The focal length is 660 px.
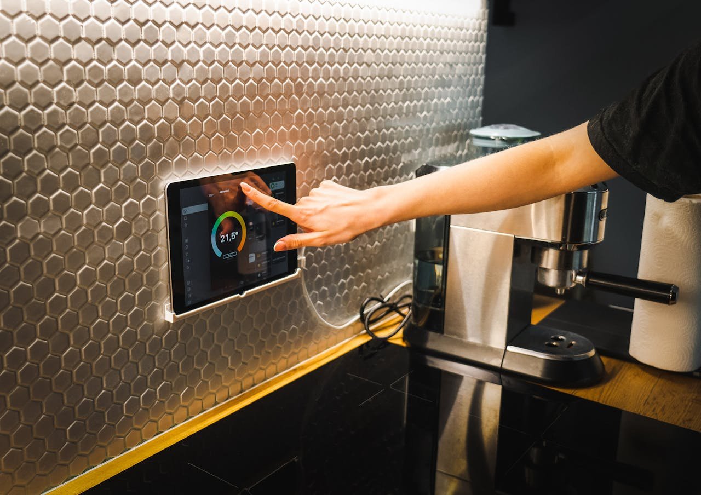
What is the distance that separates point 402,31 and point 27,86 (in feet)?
2.53

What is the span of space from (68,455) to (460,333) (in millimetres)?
690

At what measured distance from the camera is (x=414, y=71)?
134 centimetres

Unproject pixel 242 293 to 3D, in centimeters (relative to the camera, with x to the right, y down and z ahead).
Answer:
(-17, 7, 101)

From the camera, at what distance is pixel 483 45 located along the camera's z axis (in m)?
1.60

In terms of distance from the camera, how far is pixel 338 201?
77 cm

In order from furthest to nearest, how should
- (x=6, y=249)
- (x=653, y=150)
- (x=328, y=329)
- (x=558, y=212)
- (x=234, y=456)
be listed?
(x=328, y=329), (x=558, y=212), (x=234, y=456), (x=6, y=249), (x=653, y=150)

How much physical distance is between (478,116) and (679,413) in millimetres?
847

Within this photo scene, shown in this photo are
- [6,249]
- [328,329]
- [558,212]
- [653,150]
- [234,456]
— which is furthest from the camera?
[328,329]

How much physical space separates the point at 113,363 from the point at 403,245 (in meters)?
0.72

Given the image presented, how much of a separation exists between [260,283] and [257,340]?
0.36 feet

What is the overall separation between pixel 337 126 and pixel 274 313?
35 cm

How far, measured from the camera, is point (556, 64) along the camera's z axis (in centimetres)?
151

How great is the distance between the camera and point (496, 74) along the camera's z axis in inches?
63.2

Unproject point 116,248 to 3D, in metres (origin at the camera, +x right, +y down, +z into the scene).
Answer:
(-0.30, 0.00, 0.84)

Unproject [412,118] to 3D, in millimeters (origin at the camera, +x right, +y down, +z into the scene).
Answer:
(128, -268, 1359)

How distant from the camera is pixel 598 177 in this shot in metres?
0.69

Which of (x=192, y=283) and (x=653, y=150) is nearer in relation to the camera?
(x=653, y=150)

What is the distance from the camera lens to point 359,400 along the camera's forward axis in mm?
1059

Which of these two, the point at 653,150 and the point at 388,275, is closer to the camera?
the point at 653,150

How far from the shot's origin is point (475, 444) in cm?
94

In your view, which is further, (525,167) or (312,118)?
(312,118)

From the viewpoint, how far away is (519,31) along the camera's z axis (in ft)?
5.11
